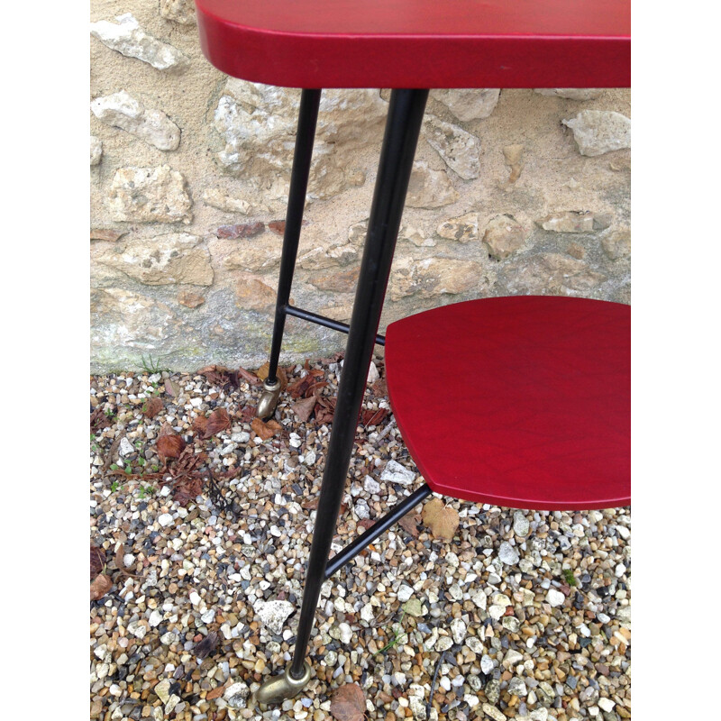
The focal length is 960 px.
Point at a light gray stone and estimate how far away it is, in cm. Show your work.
Pixel: (275, 132)
Edge pixels: (214, 129), (379, 138)
Span in the image = √((379 - 214)² + (138 - 129)²) = 165 px
Real span ≈ 20.1 cm
Depth = focal length · real span / span in the image = 960 · 20.1 / 165 = 116.9 cm
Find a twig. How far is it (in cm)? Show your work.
Pixel: (433, 684)
Edge pixels: (426, 715), (444, 651)
Span in the image = √((444 - 426)² + (715 - 651)²) = 66 px
Real span ≈ 7.5 cm
Depth = focal length · real span / span in the image = 960 · 7.5 / 66 = 109.1 cm
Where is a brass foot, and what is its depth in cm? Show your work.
Pixel: (282, 687)
Edge pixels: (255, 699), (310, 672)
Span in the image = √((310 - 255)² + (699 - 672)²) = 61 px
Real span ≈ 6.6 cm
Depth = focal length · real span / span in the image = 960 · 6.6 / 61 = 103.9 cm
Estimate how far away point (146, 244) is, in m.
1.25
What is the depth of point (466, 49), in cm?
64.8
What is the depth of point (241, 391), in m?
1.37
